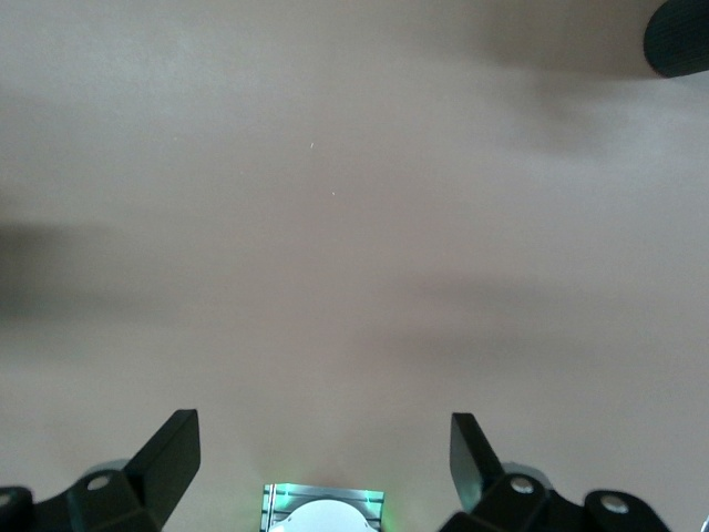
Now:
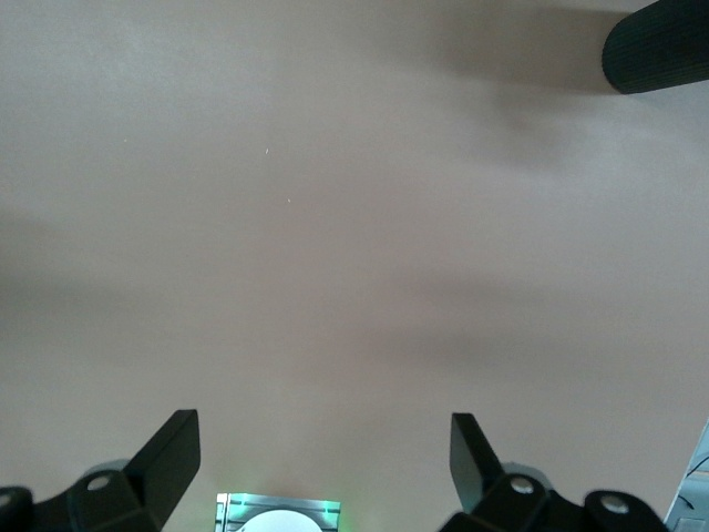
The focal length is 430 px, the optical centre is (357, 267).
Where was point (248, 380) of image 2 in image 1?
[294, 372]
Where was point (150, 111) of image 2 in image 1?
[199, 109]
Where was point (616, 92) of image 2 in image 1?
[658, 76]
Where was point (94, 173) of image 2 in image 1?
[146, 171]
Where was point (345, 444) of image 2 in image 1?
[388, 434]
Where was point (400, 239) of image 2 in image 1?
[442, 229]
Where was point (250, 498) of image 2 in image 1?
[295, 488]
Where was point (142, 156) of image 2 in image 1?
[191, 153]
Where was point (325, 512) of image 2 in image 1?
[367, 502]
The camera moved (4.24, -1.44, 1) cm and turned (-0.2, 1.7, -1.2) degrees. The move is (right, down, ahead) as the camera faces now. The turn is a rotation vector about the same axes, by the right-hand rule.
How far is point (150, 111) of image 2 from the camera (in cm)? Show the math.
In image 1: (199, 109)
Lens distortion: small
Without the rotation = (199, 109) rotated by (0.2, -1.7, 1.2) degrees = (188, 102)
Disparity in x = 188 - 150 = 38 px
Pixels from centre = 188 - 357 = -169 px
Depth = (focal length · move right - pixels from centre · move ahead) / disparity = (430 · 4.24 - (-169) · 1) / 38 = (1823.2 - (-169)) / 38 = 1992.2 / 38 = 52.4 cm
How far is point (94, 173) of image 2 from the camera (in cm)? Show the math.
In image 1: (146, 171)
Lens distortion: small
Without the rotation = (146, 171) rotated by (0.2, -1.7, 1.2) degrees = (132, 163)
Disparity in x = 132 - 94 = 38 px
Pixels from centre = 132 - 357 = -225 px
Depth = (focal length · move right - pixels from centre · move ahead) / disparity = (430 · 4.24 - (-225) · 1) / 38 = (1823.2 - (-225)) / 38 = 2048.2 / 38 = 53.9 cm
